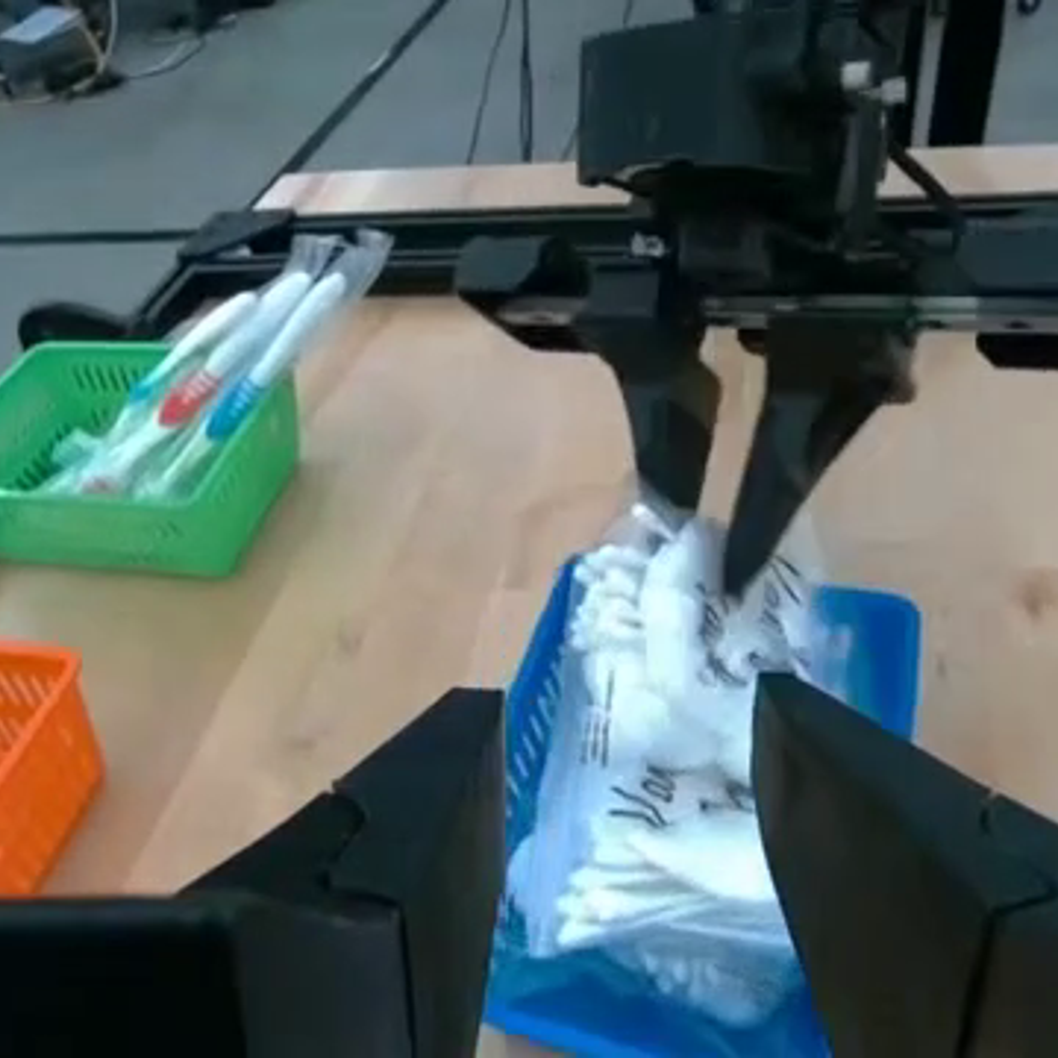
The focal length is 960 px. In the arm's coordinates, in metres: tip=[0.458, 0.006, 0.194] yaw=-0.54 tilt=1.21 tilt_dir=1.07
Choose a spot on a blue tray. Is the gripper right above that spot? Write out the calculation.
Blue tray: at (565, 1000)
Spot straight below the gripper: below the image
Offset right in the image ≈ -0.021 m
Offset up in the image ≈ 0.034 m
Image right, in the arm's axes = (cos(yaw), sin(yaw)) = (cos(-0.54), sin(-0.54)) = (0.858, -0.514)
Image up, in the arm's axes = (-sin(yaw), cos(yaw)) = (0.514, 0.858)
Move = offset right · image right + offset up · image up = -0.021 · (0.858, -0.514) + 0.034 · (0.514, 0.858) = (-0.001, 0.040) m
Goal = tip + move = (0.458, 0.006) + (-0.001, 0.040) = (0.457, 0.046) m
Length of the move = √((-0.001)² + 0.040²) = 0.040 m
Lined up (within 0.02 m)? 0.040 ≥ 0.02, so no
